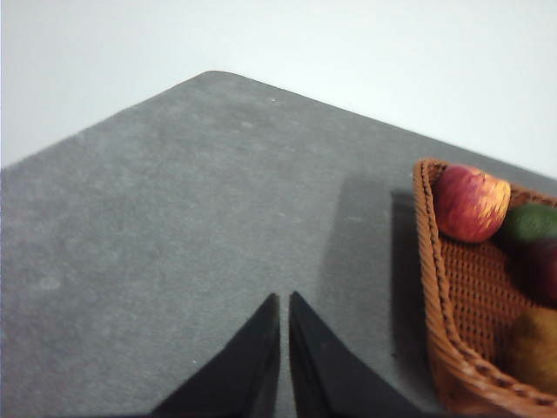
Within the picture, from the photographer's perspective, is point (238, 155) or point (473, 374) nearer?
point (473, 374)

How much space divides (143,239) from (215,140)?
0.204m

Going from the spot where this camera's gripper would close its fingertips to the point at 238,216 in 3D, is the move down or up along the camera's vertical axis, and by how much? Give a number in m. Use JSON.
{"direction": "up", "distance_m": 0.023}

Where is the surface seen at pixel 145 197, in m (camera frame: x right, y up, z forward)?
(-0.122, 0.011, 0.346)

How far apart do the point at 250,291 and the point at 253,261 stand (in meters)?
0.032

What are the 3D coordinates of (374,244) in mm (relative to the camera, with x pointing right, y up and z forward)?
(86, -33, 378)

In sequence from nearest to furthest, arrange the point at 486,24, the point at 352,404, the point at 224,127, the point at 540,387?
the point at 352,404 → the point at 540,387 → the point at 224,127 → the point at 486,24

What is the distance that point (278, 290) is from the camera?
29.5 cm

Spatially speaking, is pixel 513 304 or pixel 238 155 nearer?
pixel 513 304

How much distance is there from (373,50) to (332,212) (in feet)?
1.241

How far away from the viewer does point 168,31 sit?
70.2 cm

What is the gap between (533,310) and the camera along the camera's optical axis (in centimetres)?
26.3

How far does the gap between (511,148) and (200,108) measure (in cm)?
53.3

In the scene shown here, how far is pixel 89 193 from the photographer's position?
330 millimetres

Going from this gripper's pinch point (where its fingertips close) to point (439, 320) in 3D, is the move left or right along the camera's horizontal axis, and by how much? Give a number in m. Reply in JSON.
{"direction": "right", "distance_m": 0.085}

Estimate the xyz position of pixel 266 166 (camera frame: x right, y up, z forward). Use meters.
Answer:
(-0.021, 0.049, 0.453)

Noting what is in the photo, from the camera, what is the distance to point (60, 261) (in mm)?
264

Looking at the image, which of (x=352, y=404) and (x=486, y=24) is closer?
(x=352, y=404)

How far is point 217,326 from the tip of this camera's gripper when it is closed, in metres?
0.146

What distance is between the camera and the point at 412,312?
31.3 cm

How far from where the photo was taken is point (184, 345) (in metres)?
0.237

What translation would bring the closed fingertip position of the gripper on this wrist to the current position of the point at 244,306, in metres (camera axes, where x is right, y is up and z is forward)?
(-0.029, -0.038, 0.150)

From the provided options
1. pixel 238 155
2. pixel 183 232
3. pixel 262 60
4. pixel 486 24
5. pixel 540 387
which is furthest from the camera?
pixel 262 60

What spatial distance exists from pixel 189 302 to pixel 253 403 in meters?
0.195

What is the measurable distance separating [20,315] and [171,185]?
175mm

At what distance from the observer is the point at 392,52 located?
65.2 centimetres

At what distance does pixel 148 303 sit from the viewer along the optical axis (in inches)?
10.03
